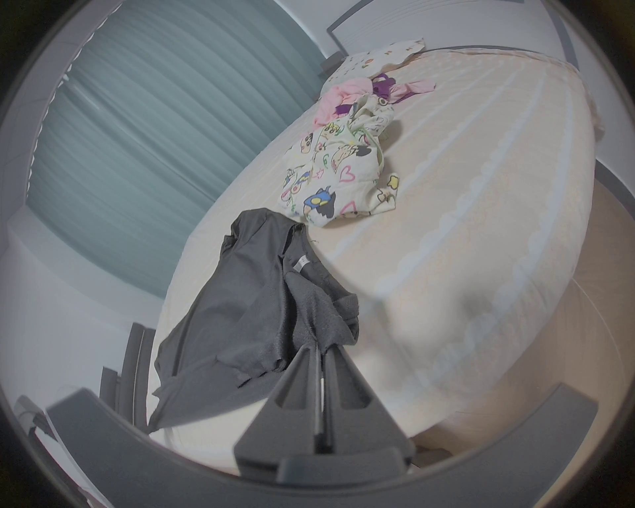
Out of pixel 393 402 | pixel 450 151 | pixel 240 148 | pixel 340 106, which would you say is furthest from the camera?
pixel 240 148

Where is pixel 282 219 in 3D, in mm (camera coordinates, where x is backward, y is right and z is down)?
(-284, -59, -59)

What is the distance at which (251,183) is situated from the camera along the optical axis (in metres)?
0.67

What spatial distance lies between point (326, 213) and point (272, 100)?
1.64 m

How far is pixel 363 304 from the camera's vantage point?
0.483 ft

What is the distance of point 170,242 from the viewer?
60.13 inches

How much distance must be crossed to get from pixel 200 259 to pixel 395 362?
689 millimetres

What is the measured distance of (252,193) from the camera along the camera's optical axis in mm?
554

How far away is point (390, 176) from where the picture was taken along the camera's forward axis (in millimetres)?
196

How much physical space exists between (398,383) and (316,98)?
1.94 meters

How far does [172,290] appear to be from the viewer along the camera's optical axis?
2.388ft

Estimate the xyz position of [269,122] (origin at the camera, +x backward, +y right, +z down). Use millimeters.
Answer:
(-1246, -425, -1160)

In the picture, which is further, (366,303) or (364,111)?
(364,111)

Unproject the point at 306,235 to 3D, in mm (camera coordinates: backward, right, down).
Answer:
(-231, -15, -25)

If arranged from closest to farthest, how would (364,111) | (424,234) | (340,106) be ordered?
(424,234)
(364,111)
(340,106)

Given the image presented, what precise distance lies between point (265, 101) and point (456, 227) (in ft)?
5.65

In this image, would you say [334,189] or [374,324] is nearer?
[374,324]

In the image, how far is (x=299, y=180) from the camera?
26.9cm

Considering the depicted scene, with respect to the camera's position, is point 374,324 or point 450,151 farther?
point 450,151

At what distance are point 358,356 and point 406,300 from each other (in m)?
0.06

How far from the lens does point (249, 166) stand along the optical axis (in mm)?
1044

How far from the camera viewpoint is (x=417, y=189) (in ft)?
0.57

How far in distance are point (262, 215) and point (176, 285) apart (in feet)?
2.46
